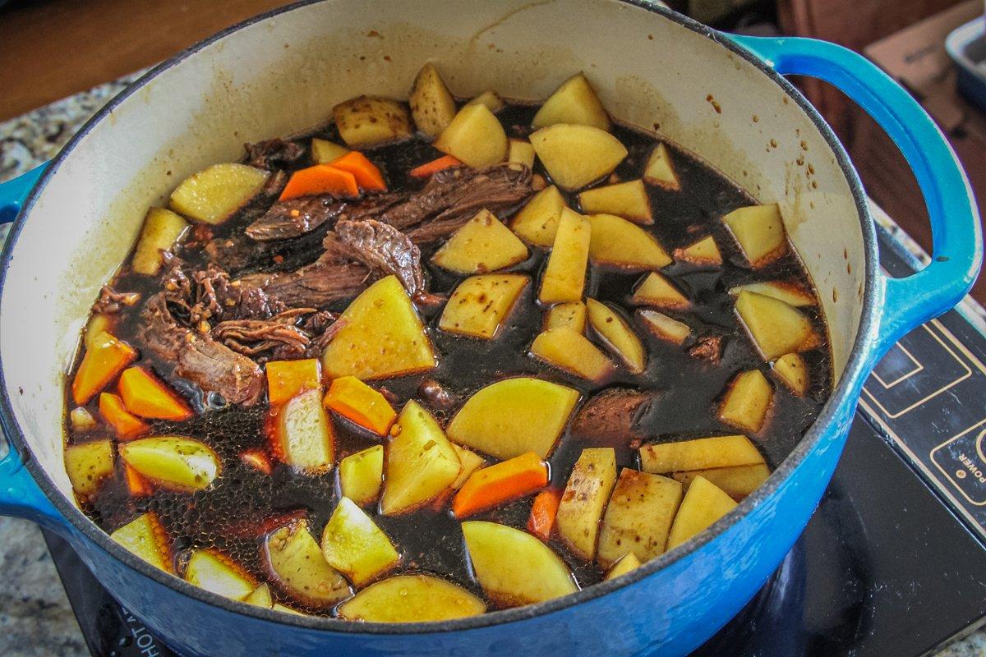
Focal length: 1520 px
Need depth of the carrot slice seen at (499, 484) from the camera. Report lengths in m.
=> 0.549 m
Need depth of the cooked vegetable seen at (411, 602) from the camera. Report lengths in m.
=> 0.524 m
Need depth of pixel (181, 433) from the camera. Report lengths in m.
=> 0.585 m
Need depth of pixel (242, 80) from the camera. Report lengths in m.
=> 0.676 m
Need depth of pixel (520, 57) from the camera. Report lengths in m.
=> 0.692 m
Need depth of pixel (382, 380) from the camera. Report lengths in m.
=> 0.592 m
